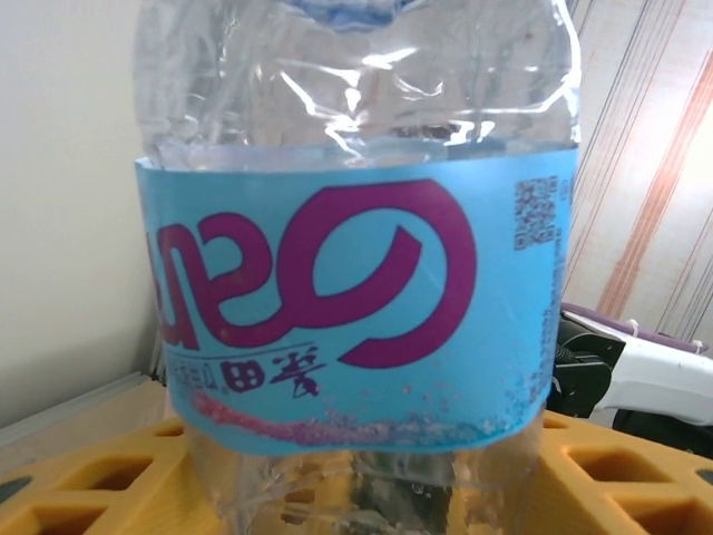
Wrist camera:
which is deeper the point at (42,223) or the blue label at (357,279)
The point at (42,223).
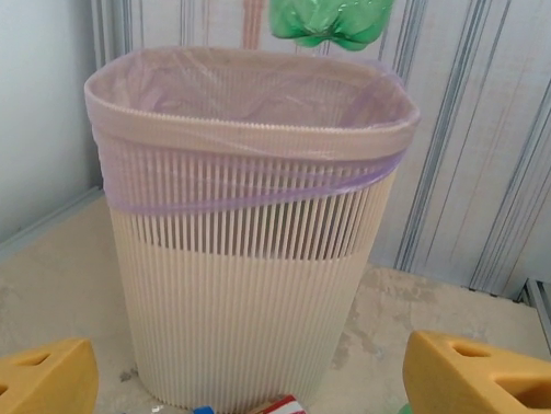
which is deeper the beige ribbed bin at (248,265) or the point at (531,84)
The point at (531,84).
